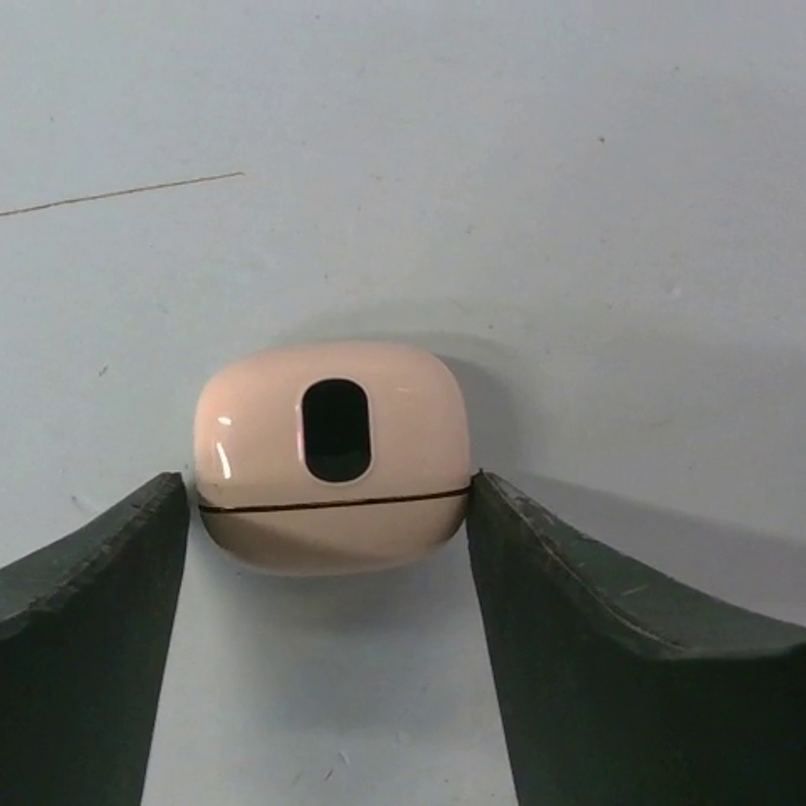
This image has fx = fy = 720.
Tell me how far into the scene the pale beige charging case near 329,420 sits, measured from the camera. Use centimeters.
~13.4 centimeters
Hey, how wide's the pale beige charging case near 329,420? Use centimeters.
~5.1 centimeters
